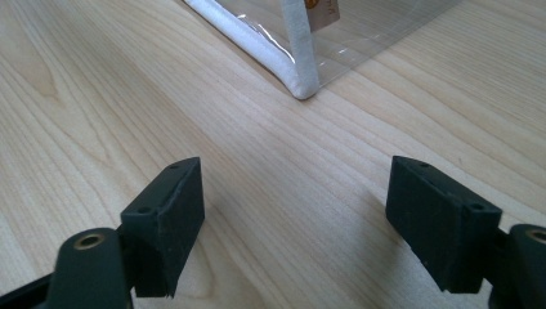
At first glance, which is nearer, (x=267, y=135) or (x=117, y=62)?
(x=267, y=135)

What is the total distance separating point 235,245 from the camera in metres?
0.098

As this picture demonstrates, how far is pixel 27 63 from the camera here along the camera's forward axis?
0.144 m

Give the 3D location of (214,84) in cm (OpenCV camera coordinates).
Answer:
(-2.8, -3.4, 13.6)

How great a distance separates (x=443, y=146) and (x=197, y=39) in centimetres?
13.4

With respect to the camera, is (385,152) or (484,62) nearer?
(385,152)

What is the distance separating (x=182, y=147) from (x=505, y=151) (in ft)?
0.449

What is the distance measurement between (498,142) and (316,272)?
0.098m

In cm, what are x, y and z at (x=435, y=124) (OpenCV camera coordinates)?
(7.3, -1.4, 12.5)

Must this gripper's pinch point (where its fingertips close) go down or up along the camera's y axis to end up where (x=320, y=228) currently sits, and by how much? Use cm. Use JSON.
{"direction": "down", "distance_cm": 2.0}

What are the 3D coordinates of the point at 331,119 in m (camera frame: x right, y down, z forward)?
(0.027, -0.016, 0.126)

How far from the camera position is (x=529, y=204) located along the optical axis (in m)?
0.106

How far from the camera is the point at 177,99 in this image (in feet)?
0.432

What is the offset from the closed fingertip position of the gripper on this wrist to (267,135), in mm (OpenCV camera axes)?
(-11, -15, 9)

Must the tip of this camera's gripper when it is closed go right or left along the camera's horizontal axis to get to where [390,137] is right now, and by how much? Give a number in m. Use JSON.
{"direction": "right", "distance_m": 0.042}

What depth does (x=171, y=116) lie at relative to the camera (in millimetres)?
127

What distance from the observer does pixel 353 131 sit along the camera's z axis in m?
0.123

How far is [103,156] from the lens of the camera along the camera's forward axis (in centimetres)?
11.6

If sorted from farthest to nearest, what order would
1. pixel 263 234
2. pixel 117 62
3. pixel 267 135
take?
pixel 117 62 > pixel 267 135 > pixel 263 234

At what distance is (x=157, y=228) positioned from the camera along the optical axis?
0.059 metres

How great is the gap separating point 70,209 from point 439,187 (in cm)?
12.3

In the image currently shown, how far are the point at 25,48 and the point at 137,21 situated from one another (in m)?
0.059

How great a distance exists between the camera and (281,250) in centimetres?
9.7

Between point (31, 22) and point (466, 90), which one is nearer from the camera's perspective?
point (466, 90)

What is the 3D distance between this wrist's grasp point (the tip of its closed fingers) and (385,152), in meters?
0.040

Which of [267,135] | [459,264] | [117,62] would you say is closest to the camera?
[459,264]

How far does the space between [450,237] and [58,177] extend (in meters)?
0.135
